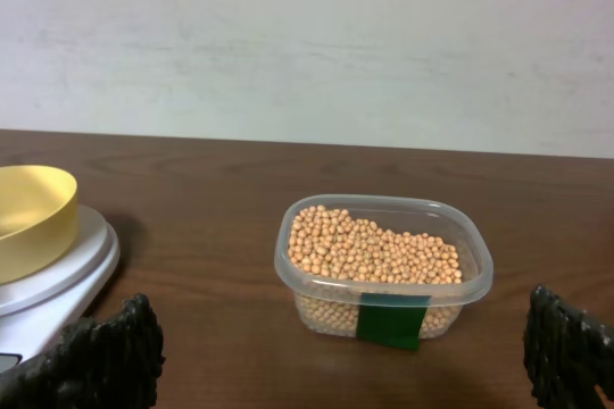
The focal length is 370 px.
the scale located at <54, 278> left-right offset ... left by 21cm
the bowl located at <16, 216> lateral offset ... left by 28cm
end effector lateral offset to the beans located at <372, 245> ... right by 3cm
the scale located at <54, 278> camera distance ... 28cm
